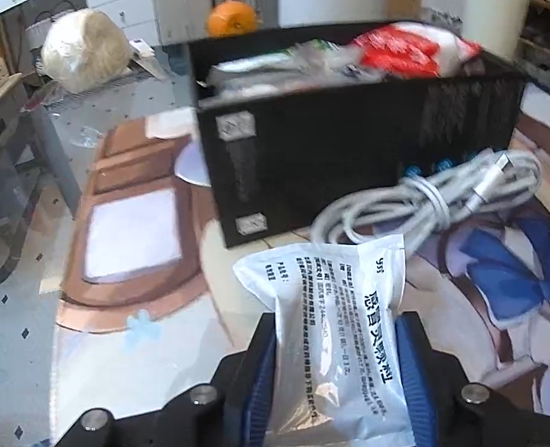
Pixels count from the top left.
The depth of the surface at column 411, row 414 is 3.3 inches.
Measured from the camera, the surface at column 164, row 117 sits behind the surface at column 371, row 130 by 5.6 inches.
The surface at column 472, row 136 and the surface at column 132, row 189 are 8.2 inches apart.
